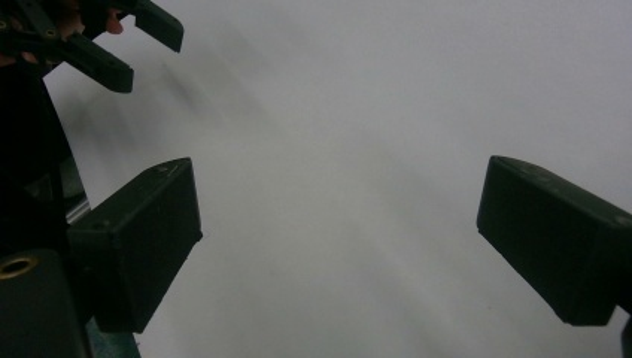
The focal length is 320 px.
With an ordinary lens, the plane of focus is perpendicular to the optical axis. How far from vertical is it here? 57°
